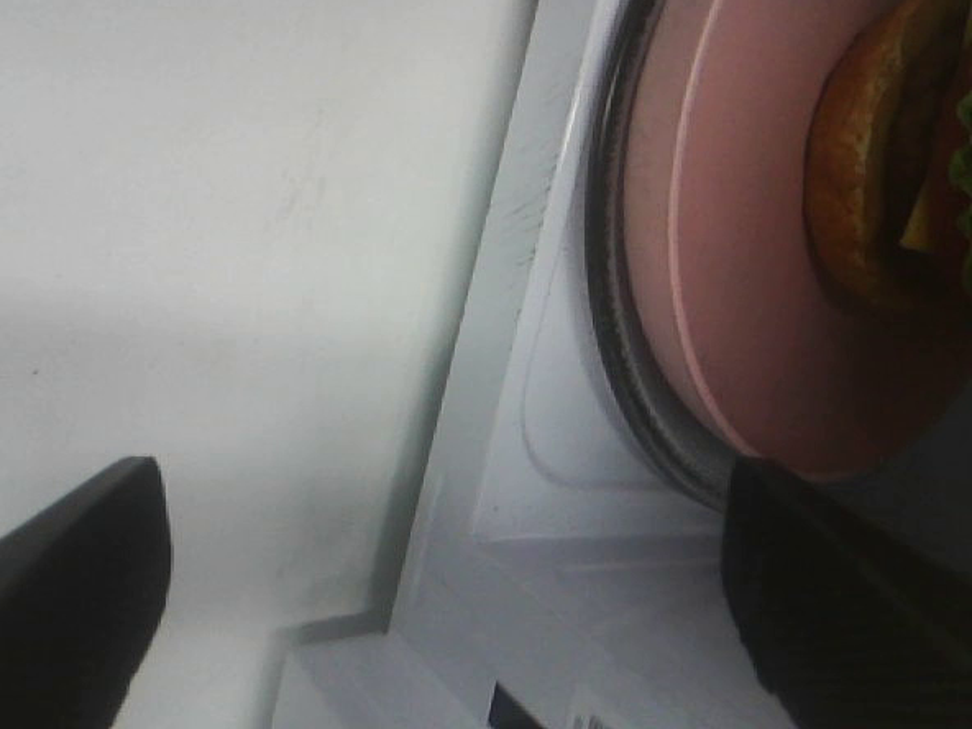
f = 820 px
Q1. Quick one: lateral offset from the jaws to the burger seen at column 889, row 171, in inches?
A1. Estimate: 5.7 in right.

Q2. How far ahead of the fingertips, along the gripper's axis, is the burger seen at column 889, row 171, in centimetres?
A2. That'd be 15.8 cm.

